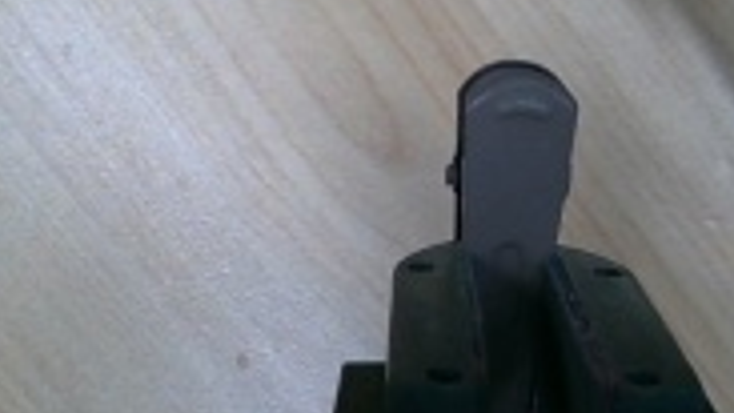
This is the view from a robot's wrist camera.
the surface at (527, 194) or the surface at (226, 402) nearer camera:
The surface at (527, 194)
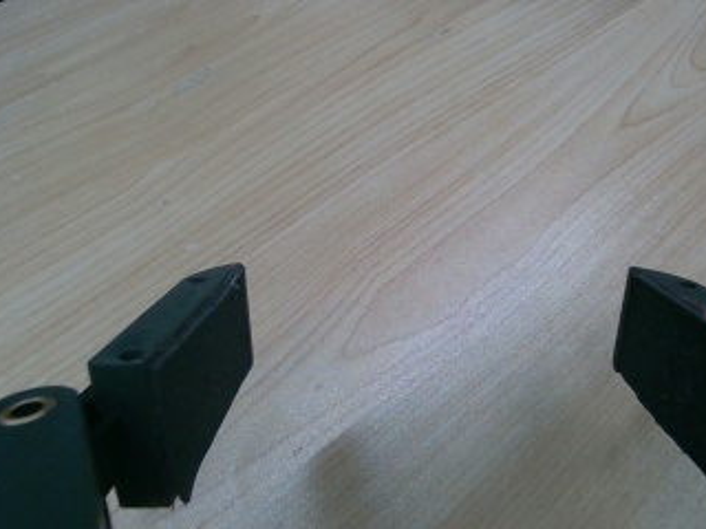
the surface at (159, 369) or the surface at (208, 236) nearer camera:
The surface at (159, 369)
